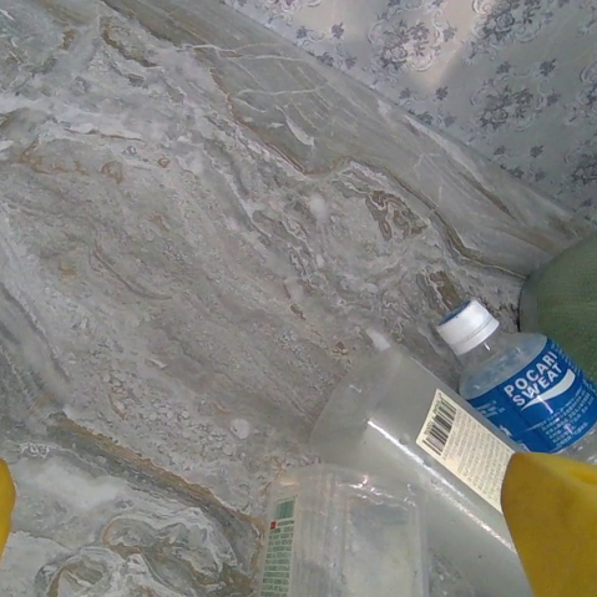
(1) In a horizontally flipped copy of this image, which side of the white printed label near (454, 436) would the blue label near (547, 405) be on, right or left?
[A] left
[B] right
Solution: A
(2) If the white printed label near (454, 436) had to be moved to sit on the centre marker, should it go right or left?
[A] right
[B] left
Solution: B
(3) Sweeping right in the camera image, does the gripper travel toward or away from the blue-labelled bottle near (520, 379)?
[A] away from
[B] toward
Solution: B
